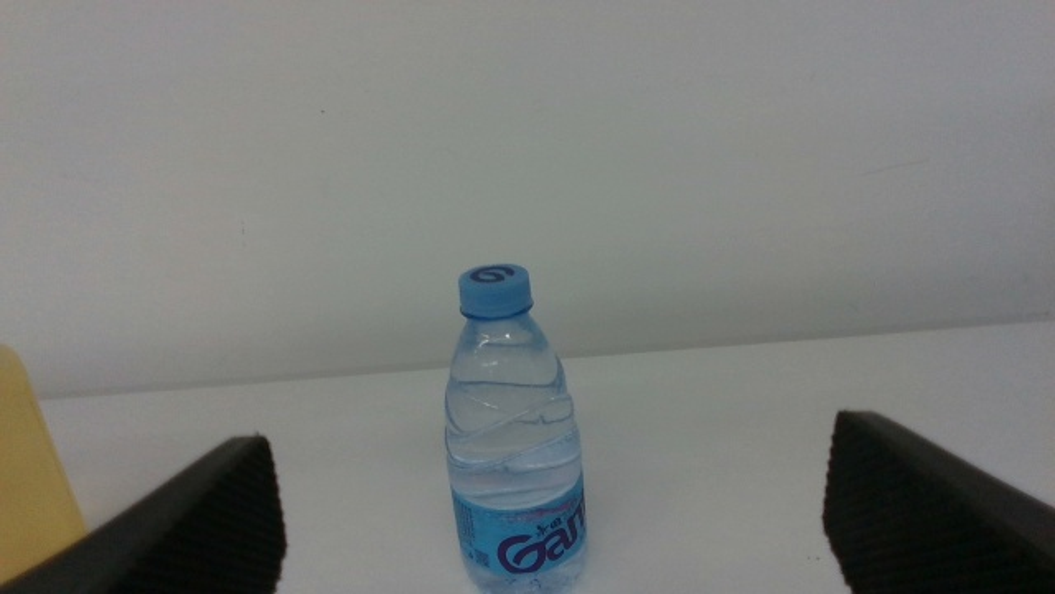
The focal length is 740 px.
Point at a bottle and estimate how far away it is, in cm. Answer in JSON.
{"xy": [515, 456], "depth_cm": 32.2}
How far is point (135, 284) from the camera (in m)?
0.62
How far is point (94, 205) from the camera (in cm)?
59.6
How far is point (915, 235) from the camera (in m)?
0.62
